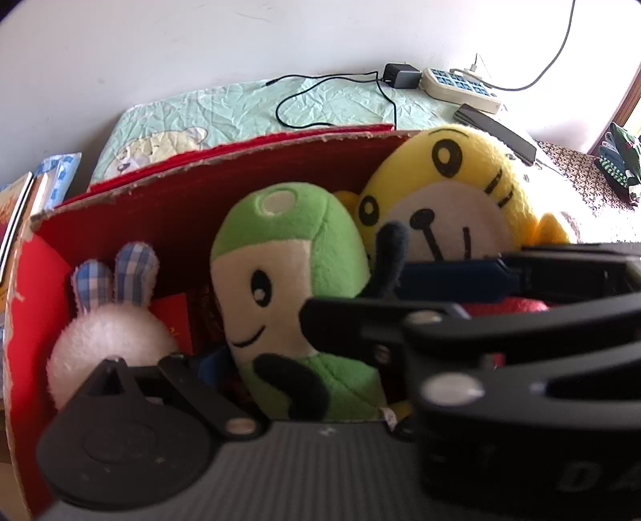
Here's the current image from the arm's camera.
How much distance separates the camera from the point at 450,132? It's 12.3 centimeters away.
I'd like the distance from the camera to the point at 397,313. 6.8 centimeters from the camera.
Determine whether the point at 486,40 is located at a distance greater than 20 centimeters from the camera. yes
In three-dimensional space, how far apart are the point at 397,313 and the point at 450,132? Roughly 10.1 centimeters in a straight line.
